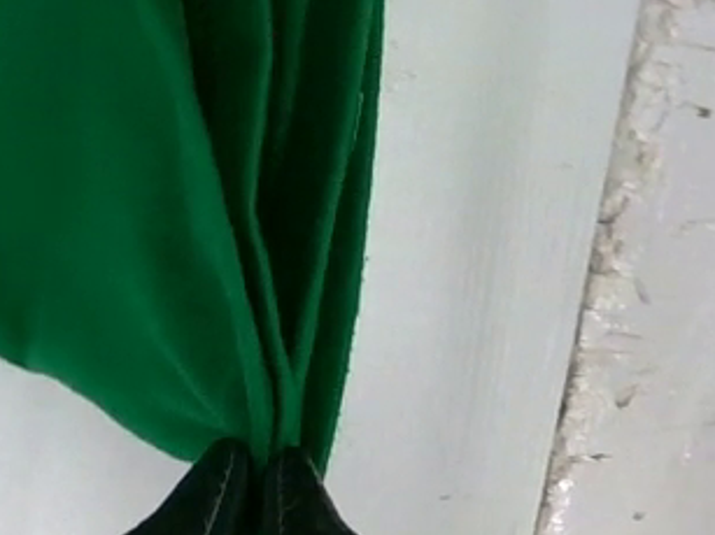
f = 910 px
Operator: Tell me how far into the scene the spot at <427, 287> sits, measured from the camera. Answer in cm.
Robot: Somewhere near 31.4 centimetres.
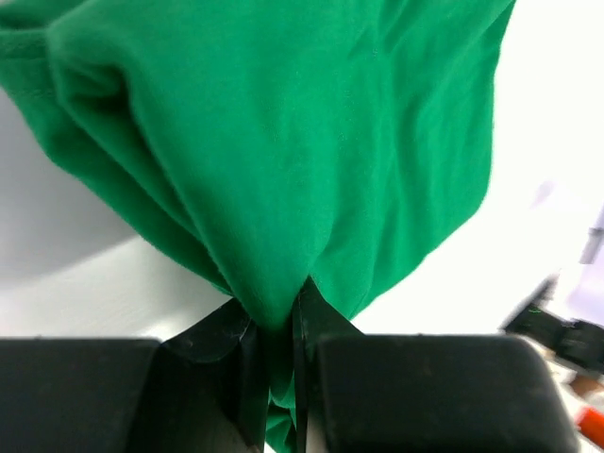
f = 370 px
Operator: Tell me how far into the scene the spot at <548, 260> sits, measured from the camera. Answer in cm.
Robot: Somewhere near 64.2 centimetres.
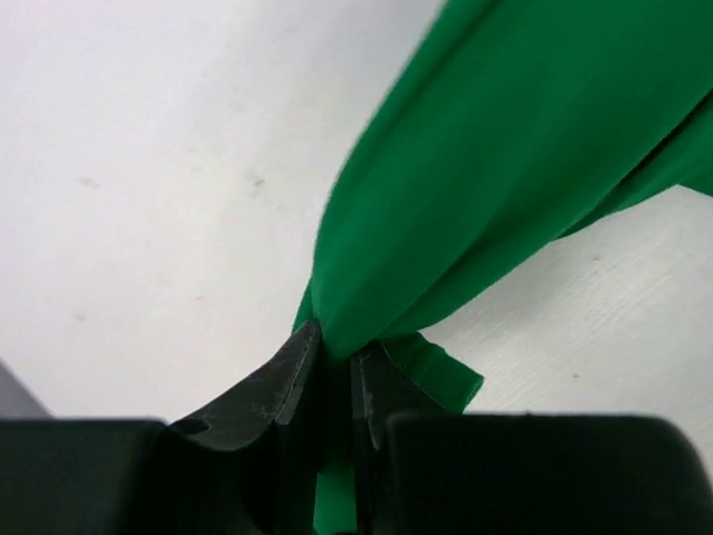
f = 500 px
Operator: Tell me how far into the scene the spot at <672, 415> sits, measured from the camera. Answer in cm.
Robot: Somewhere near 28.3 centimetres.
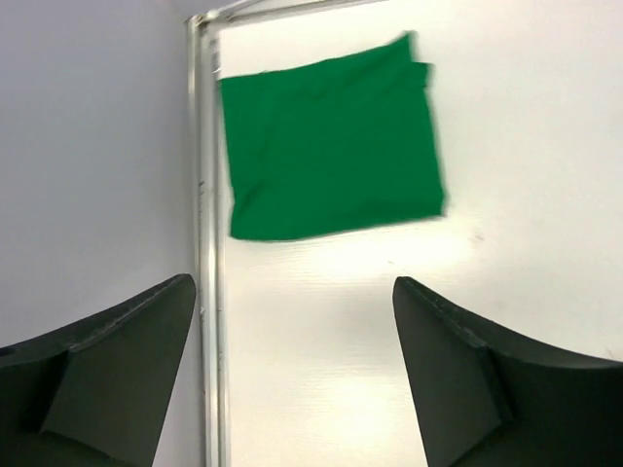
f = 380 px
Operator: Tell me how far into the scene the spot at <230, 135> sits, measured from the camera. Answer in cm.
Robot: Somewhere near 44.7 centimetres.
